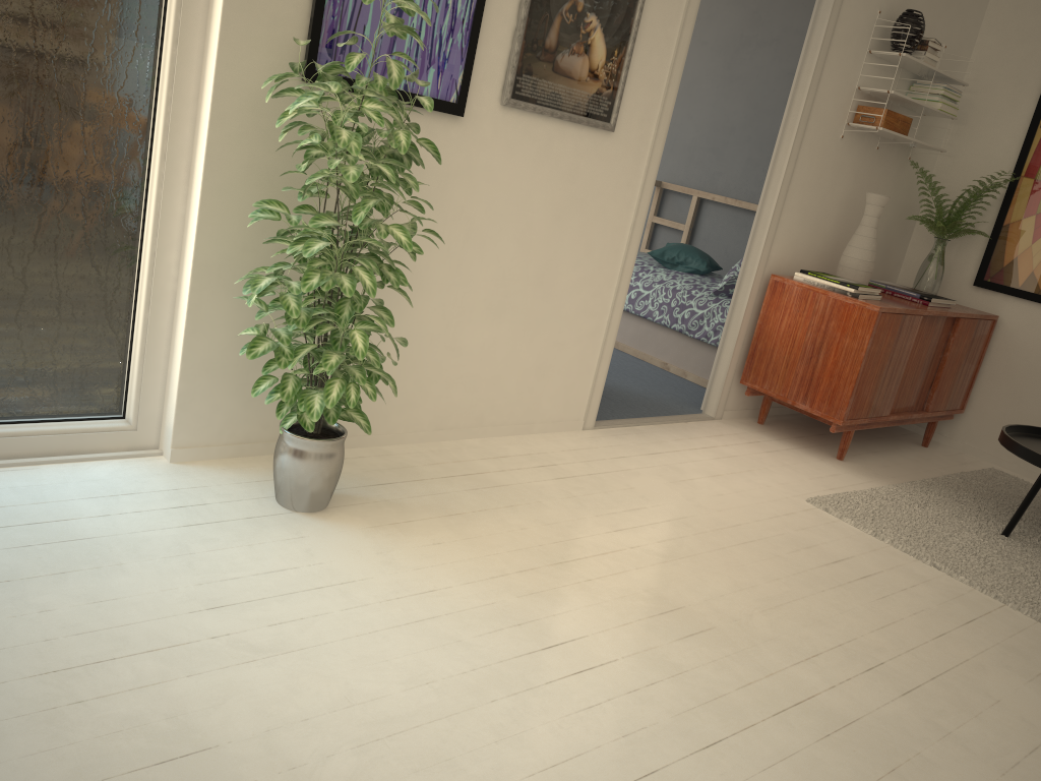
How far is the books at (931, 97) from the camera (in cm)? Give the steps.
Edges: (910, 94), (959, 99)
Physical size ≈ 24.3 cm
Size in pixels = √((959 - 910)² + (99 - 94)²) = 49 px
Focal length ≈ 900 px
Depth = focal length × physical size / size in pixels = 900 × 24.3 / 49 = 446.3 cm
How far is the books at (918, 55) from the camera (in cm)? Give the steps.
Edges: (902, 52), (940, 59)
Physical size ≈ 17.7 cm
Size in pixels = √((940 - 902)² + (59 - 52)²) = 39 px
Depth = focal length × physical size / size in pixels = 900 × 17.7 / 39 = 408.5 cm
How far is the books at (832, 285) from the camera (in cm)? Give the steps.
Edges: (793, 275), (879, 294)
Physical size ≈ 39.5 cm
Size in pixels = √((879 - 793)² + (294 - 275)²) = 88 px
Depth = focal length × physical size / size in pixels = 900 × 39.5 / 88 = 404.0 cm
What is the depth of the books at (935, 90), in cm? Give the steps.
Edges: (911, 84), (961, 95)
Physical size ≈ 25.1 cm
Size in pixels = √((961 - 911)² + (95 - 84)²) = 51 px
Depth = focal length × physical size / size in pixels = 900 × 25.1 / 51 = 442.9 cm
